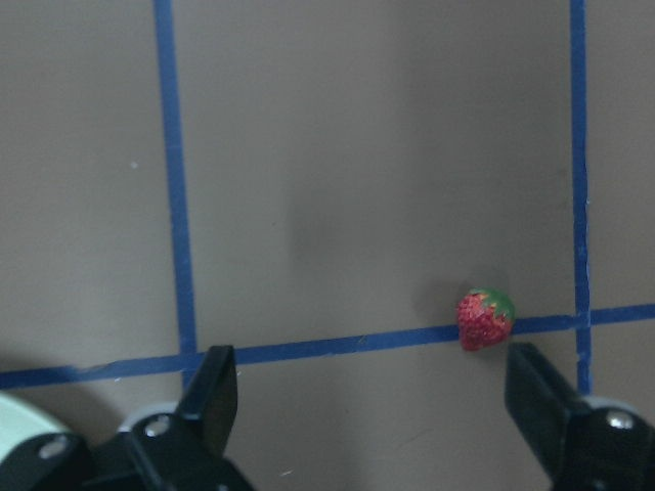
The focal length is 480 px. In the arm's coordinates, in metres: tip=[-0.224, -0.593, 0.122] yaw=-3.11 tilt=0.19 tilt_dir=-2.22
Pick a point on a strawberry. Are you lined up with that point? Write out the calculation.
Strawberry: at (485, 312)
Going straight down, the gripper lands at: (336, 299)
Gap right in the image ≈ 0.079 m
Gap up in the image ≈ -0.005 m
Image right, in the arm's axes = (cos(yaw), sin(yaw)) = (cos(-3.11), sin(-3.11)) = (-1.000, -0.032)
Image up, in the arm's axes = (-sin(yaw), cos(yaw)) = (0.032, -1.000)
Move = gap right × image right + gap up × image up = 0.079 × (-1.000, -0.032) + (-0.005) × (0.032, -1.000) = (-0.079, 0.002) m
Target = tip + move = (-0.224, -0.593) + (-0.079, 0.002) = (-0.303, -0.591) m
Length of the move = √((-0.079)² + 0.002²) = 0.079 m
Lined up (within 0.02 m)? 0.079 ≥ 0.02, so no
